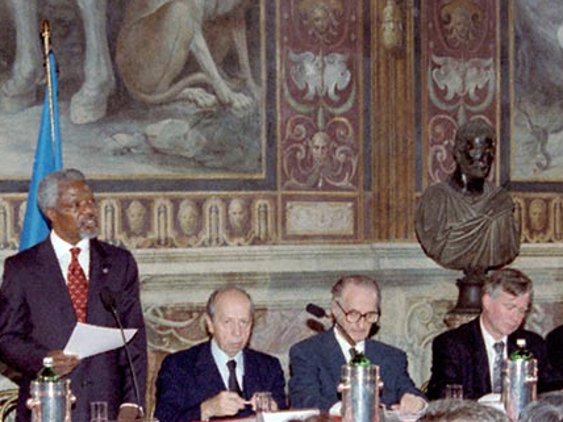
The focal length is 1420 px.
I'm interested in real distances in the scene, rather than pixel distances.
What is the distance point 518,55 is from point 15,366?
463 cm

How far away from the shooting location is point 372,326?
6016 mm

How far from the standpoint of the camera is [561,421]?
139 inches

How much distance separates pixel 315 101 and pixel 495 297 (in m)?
2.85

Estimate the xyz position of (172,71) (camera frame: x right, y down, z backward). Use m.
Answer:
(-0.62, -0.79, -8.08)

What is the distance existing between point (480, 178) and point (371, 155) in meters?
1.02

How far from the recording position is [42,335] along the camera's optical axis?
18.5 feet

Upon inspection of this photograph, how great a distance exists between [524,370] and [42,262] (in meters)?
1.93

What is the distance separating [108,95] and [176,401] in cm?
258

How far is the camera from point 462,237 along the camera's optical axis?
773 cm

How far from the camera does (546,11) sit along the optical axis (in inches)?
358

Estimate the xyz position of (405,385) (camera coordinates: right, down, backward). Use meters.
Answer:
(0.53, 0.74, -6.03)

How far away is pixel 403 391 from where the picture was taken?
600 centimetres

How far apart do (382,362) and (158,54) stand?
2.76 m

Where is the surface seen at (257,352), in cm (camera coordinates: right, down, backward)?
(-10, 59, -589)

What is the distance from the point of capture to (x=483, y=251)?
7766 millimetres

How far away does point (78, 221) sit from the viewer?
558cm

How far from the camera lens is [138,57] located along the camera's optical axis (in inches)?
315
